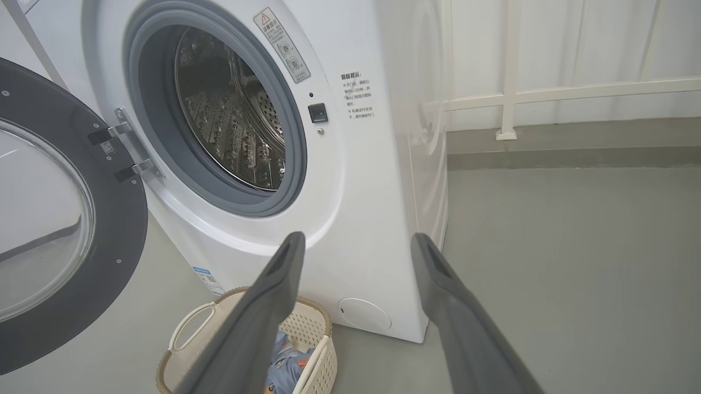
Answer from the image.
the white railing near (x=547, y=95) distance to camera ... 95 cm
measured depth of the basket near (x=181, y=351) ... 51 cm
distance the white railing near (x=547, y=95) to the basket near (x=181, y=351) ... 133 cm
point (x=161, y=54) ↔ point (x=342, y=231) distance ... 41 cm
